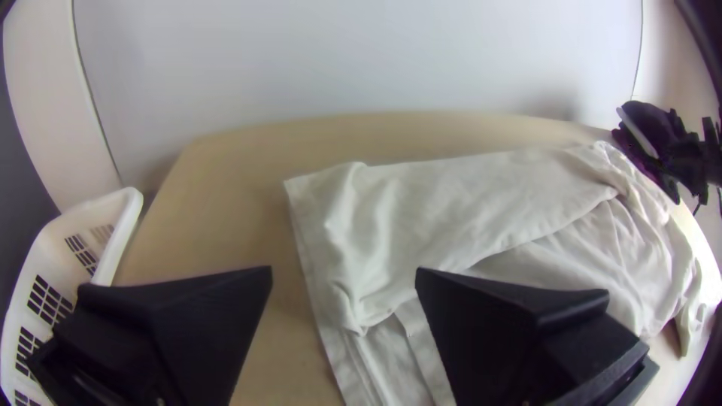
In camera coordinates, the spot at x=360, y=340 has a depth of 15 centimeters.
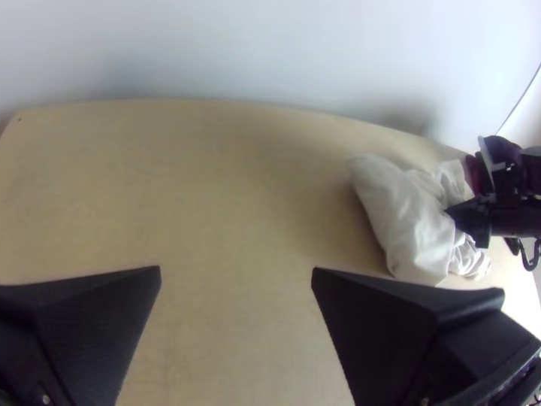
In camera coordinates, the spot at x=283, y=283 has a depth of 24 centimeters.
